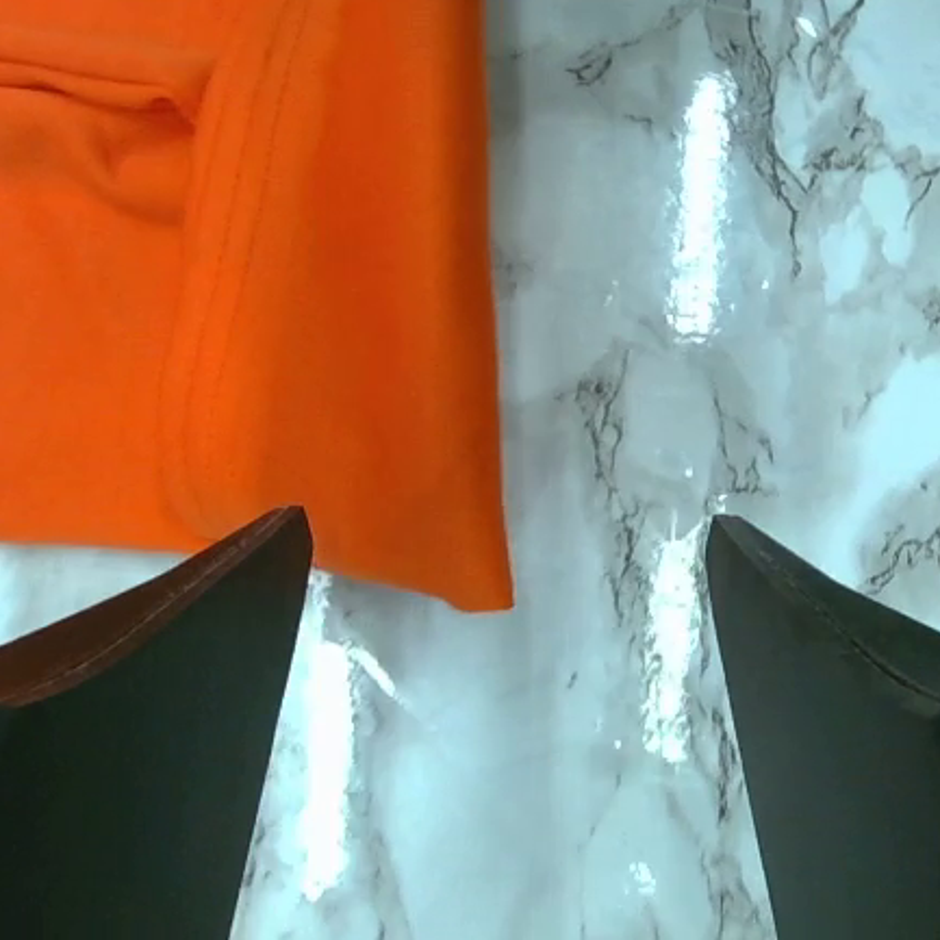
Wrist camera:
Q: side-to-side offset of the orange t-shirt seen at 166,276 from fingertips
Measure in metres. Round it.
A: Just about 0.09 m to the left.
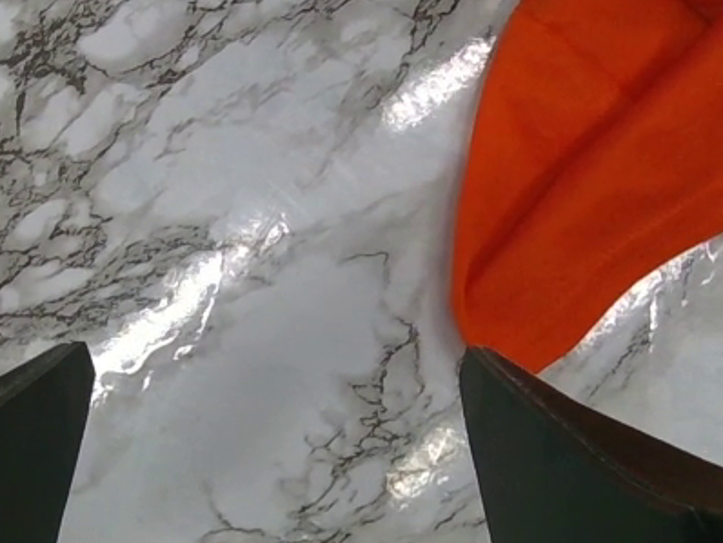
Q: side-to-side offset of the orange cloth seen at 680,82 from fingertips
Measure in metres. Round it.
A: Just about 0.13 m to the right.
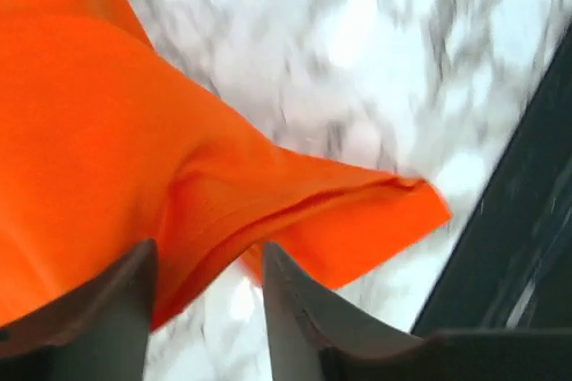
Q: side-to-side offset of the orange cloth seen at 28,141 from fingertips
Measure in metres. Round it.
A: Just about 0.09 m to the left.
